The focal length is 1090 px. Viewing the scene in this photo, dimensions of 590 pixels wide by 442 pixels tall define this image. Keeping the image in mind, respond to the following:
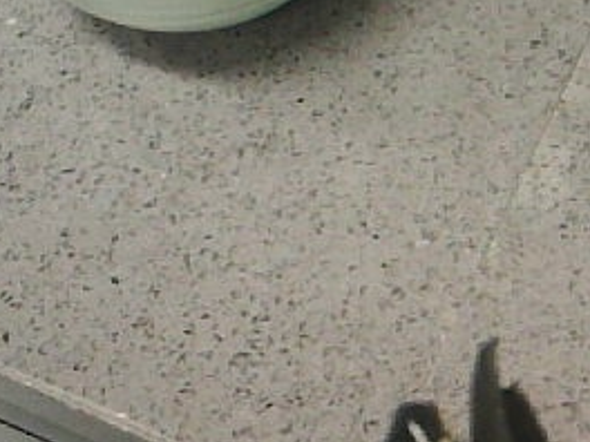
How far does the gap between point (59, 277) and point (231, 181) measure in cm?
5.9

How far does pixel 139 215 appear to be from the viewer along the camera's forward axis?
35.6cm

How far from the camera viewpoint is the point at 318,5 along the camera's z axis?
38.8 cm

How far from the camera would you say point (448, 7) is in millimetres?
378

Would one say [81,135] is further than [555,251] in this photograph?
Yes

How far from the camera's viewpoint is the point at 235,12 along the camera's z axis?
35.3cm

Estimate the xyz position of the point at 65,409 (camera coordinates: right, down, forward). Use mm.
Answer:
(-65, 54, 334)

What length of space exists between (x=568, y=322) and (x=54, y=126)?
0.595 feet

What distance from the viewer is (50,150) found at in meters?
0.373

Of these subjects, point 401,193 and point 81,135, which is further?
point 81,135

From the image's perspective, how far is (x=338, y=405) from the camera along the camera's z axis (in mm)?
315

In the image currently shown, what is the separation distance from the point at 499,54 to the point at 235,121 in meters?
0.091

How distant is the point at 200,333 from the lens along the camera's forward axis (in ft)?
1.091

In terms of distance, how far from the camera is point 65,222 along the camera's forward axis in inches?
14.13

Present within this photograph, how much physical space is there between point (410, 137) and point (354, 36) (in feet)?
0.153

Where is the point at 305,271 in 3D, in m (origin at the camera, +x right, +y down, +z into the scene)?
(0.003, 0.015, 0.337)

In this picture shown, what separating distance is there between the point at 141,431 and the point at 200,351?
0.027 metres

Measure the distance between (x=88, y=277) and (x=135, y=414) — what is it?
0.157ft

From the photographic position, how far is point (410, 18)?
0.378 metres

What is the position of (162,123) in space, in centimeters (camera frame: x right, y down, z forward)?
(-4.3, -3.2, 37.2)

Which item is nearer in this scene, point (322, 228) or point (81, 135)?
point (322, 228)
